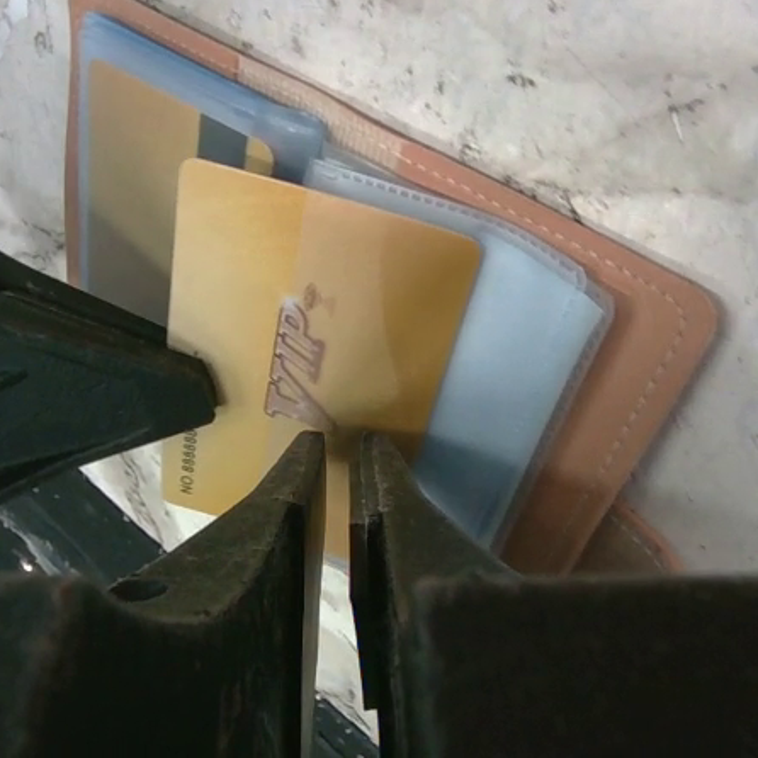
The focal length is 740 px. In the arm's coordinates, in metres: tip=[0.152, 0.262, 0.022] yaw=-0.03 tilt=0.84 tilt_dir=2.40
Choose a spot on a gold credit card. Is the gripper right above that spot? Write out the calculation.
Gold credit card: at (323, 286)
Where the gripper would land: (381, 424)
Error right in the picture ≈ -0.003 m
Error up in the picture ≈ 0.033 m
Picture right, in the arm's axes = (cos(yaw), sin(yaw)) = (cos(-0.03), sin(-0.03)) = (1.000, -0.030)
Picture up, in the arm's axes = (-sin(yaw), cos(yaw)) = (0.030, 1.000)
Move = error right × picture right + error up × picture up = -0.003 × (1.000, -0.030) + 0.033 × (0.030, 1.000) = (-0.002, 0.033) m
Target = tip + move = (0.152, 0.262) + (-0.002, 0.033) = (0.150, 0.295) m
Distance to move = √((-0.002)² + 0.033²) = 0.033 m
Lined up (within 0.02 m)? 0.033 ≥ 0.02, so no
